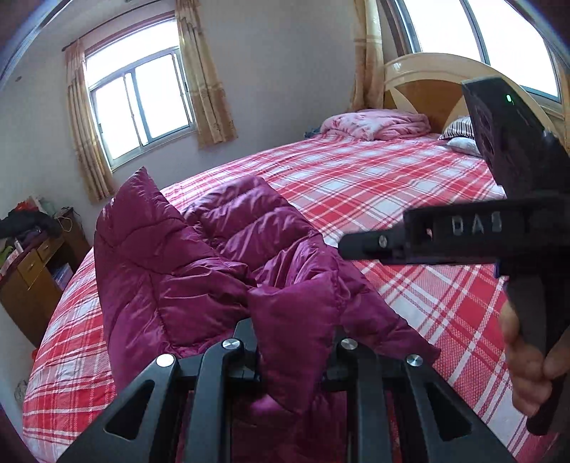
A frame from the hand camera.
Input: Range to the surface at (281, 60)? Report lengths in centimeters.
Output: Roughly 159.5 cm from the viewpoint.
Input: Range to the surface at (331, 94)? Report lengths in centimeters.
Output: Roughly 190.5 cm from the viewpoint.
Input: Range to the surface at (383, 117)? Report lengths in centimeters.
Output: Roughly 91.7 cm from the viewpoint.
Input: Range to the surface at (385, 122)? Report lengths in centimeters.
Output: Roughly 88.5 cm from the viewpoint.
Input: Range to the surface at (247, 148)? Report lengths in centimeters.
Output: Roughly 193.1 cm from the viewpoint.
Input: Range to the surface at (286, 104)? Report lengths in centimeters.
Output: Roughly 185.2 cm from the viewpoint.
